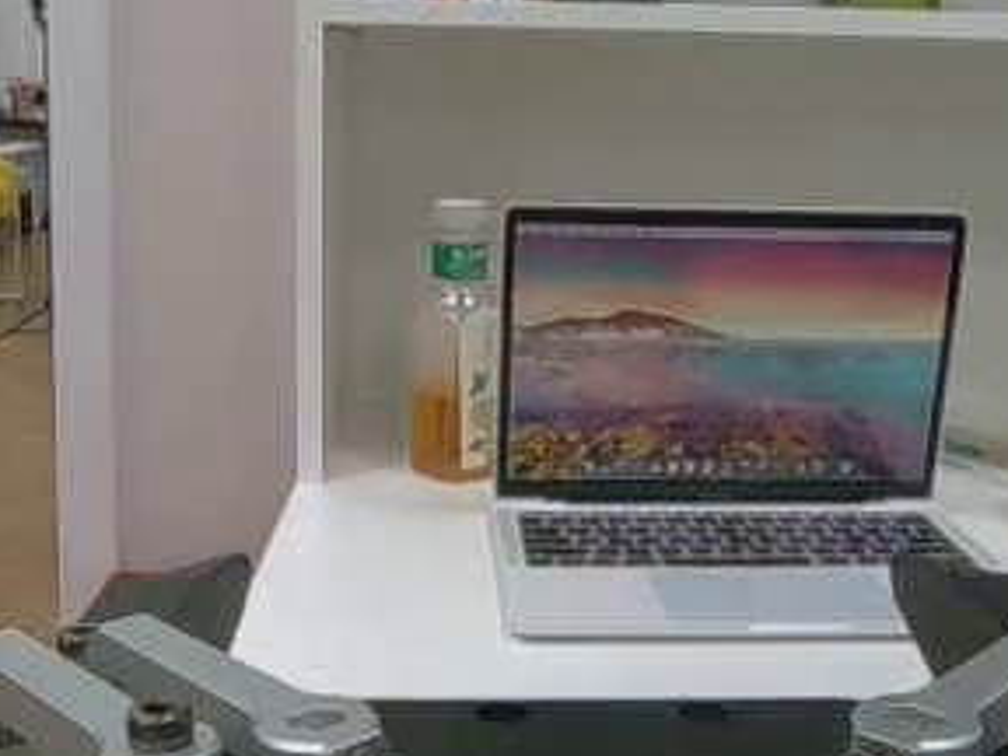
approx. length of the laptop lid at (694,351): 0.282 m.
the laptop lid at (694,351) width: 0.190 m.
